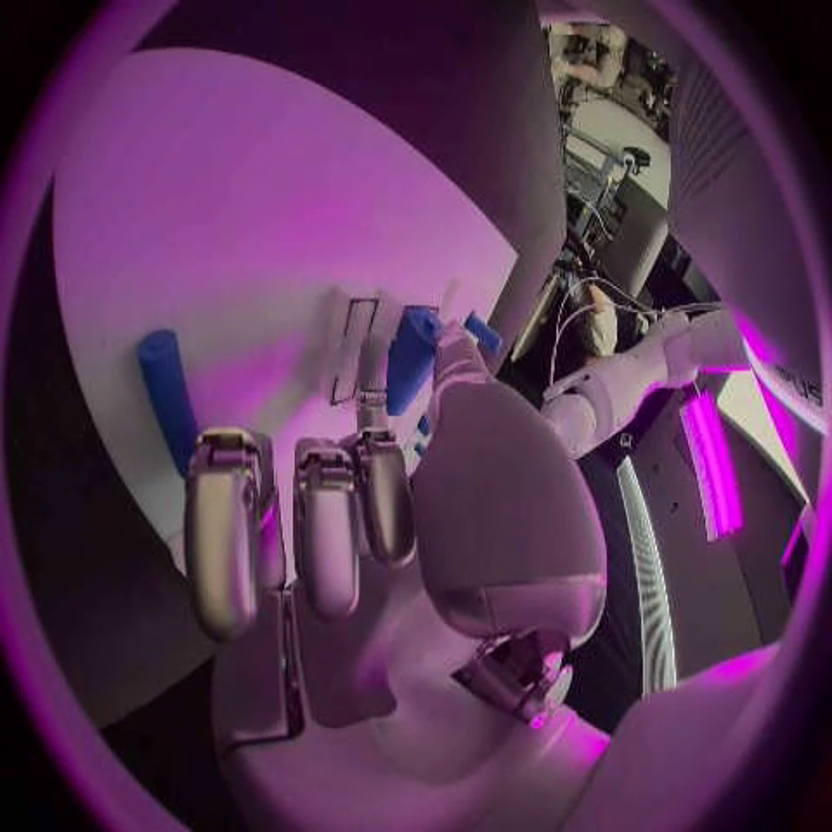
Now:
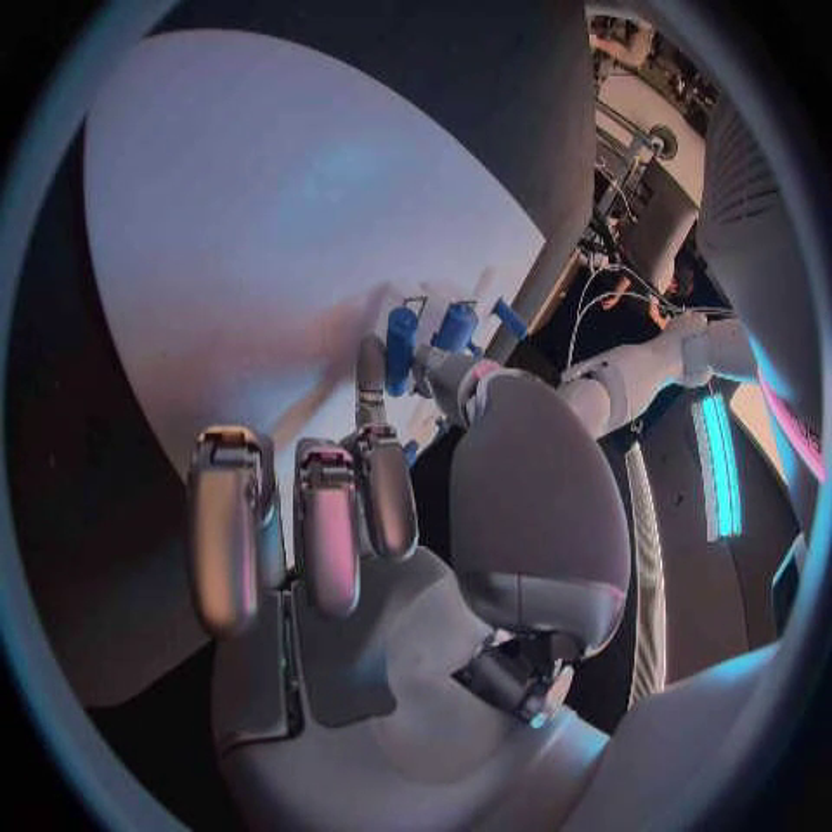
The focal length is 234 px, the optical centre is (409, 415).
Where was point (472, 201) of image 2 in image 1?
[430, 207]
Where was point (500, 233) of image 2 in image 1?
[465, 243]
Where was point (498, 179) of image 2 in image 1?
[457, 185]
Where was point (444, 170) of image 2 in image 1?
[395, 173]
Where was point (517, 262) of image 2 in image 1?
[488, 277]
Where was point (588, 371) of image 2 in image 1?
[571, 387]
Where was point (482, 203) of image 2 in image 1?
[442, 210]
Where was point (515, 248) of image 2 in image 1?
[485, 261]
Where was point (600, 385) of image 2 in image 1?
[584, 399]
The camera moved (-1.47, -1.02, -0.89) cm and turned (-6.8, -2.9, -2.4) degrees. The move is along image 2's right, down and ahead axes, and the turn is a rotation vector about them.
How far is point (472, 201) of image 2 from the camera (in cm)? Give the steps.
Same point in image 1: (430, 207)
Lens distortion: too large to triangulate
Depth by eye ≈ 11.3 cm
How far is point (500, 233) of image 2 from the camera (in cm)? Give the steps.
Same point in image 1: (465, 243)
Lens distortion: too large to triangulate
Depth by eye ≈ 15.8 cm
